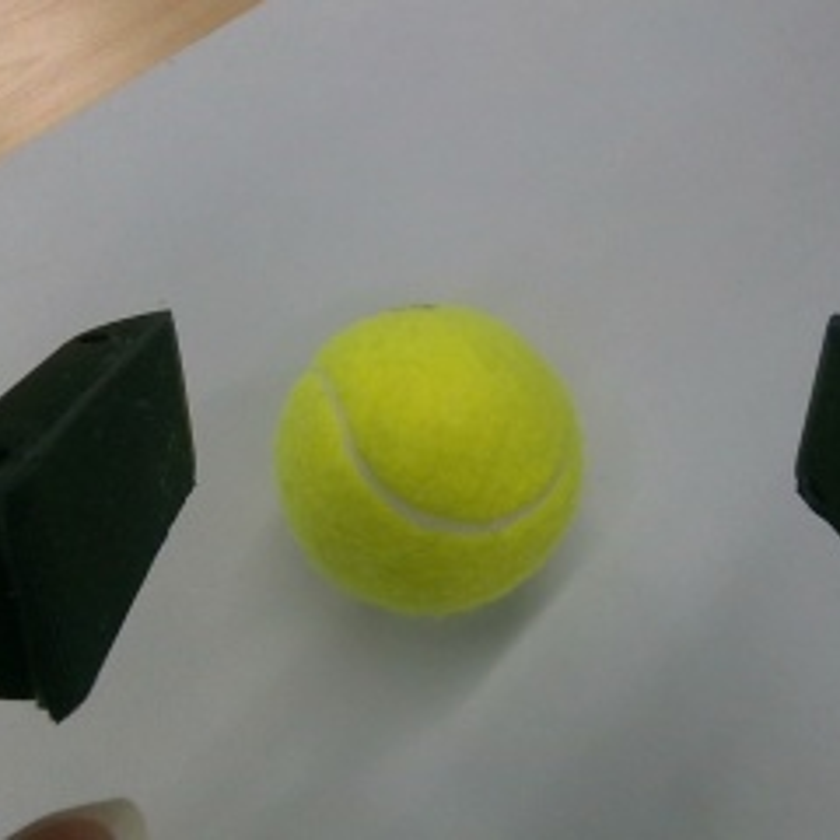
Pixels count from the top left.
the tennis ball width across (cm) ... 6.0
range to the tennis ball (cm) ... 13.7
